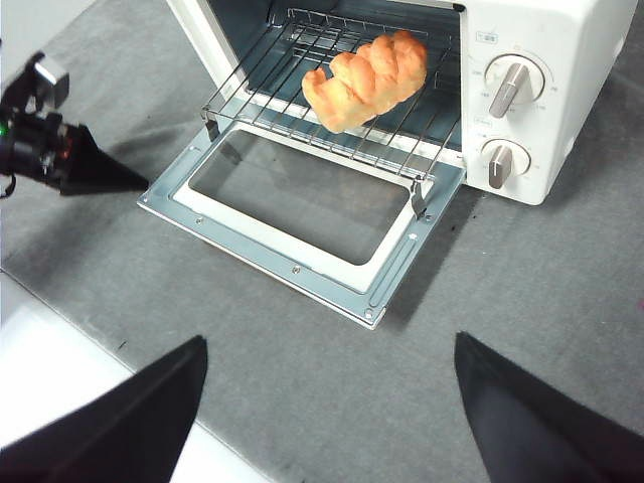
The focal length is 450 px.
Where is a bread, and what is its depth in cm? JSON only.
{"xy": [376, 77], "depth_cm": 37.2}
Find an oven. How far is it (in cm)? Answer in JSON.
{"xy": [329, 211], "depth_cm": 46.0}
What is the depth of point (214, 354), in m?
0.409
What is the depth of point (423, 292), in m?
0.391
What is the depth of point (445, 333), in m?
0.369
